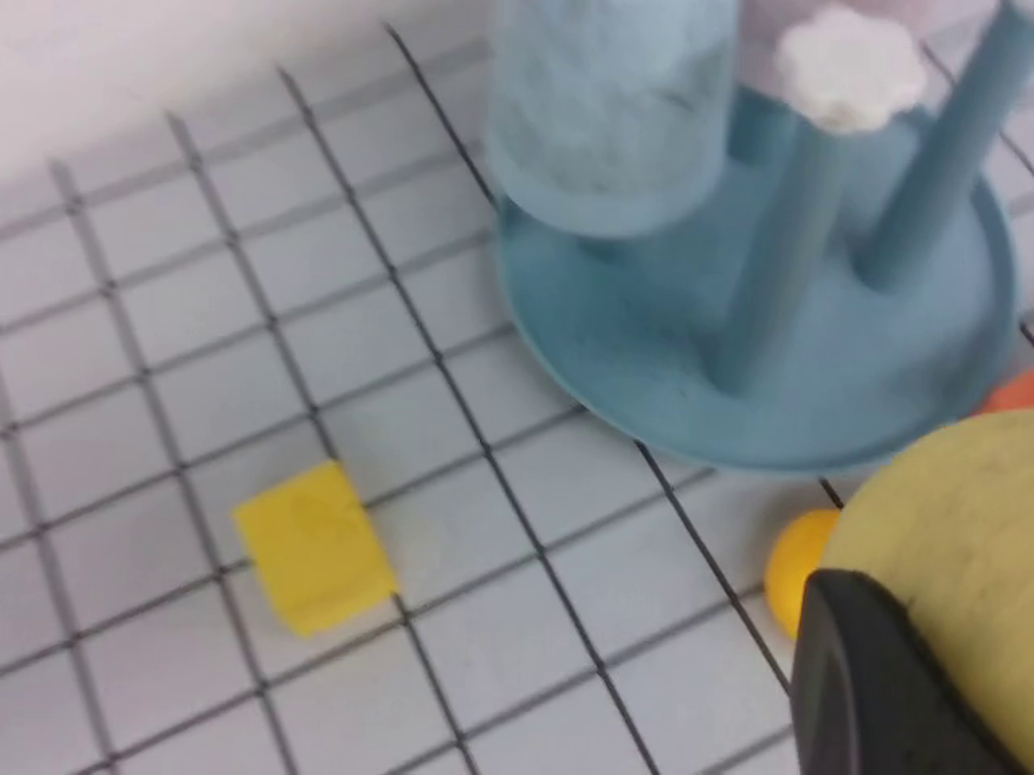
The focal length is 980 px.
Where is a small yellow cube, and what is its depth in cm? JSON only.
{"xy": [315, 548], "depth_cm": 28.8}
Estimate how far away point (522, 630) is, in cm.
31.3
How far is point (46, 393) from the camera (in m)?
0.356
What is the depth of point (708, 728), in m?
0.298
